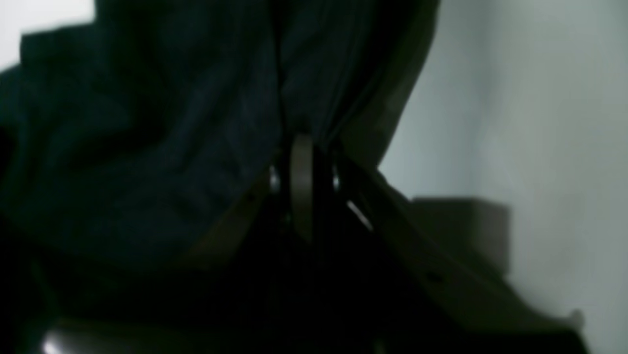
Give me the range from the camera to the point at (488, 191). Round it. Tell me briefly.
I'd estimate 14 centimetres.

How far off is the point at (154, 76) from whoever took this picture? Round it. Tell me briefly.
I'd say 16 centimetres.

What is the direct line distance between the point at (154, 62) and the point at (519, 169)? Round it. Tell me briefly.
Roughly 22 centimetres in a straight line.

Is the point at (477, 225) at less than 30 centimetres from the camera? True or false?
true

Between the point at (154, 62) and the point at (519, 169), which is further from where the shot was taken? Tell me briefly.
The point at (154, 62) is more distant.

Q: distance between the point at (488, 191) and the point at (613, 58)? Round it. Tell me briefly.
approx 9 centimetres

